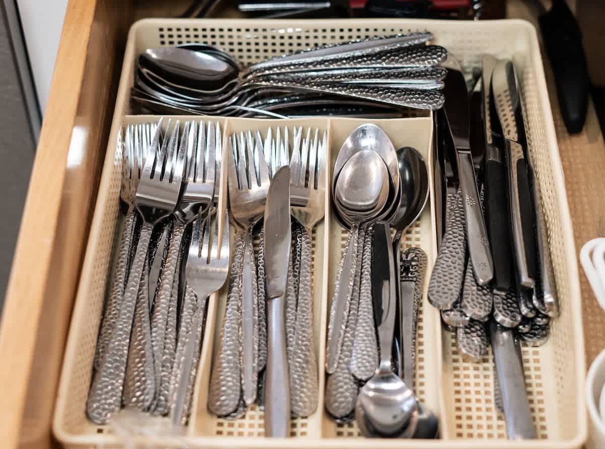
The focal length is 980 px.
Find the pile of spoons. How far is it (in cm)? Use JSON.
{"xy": [293, 77], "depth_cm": 63.3}
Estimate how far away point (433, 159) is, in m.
0.61
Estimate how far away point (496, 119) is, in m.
0.62
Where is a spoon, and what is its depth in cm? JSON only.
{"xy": [356, 220], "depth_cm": 59.0}
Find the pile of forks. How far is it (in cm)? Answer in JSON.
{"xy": [190, 269], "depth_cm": 56.1}
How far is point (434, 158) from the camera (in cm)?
61.2
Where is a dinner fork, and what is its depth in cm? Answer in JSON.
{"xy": [173, 264], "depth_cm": 56.6}
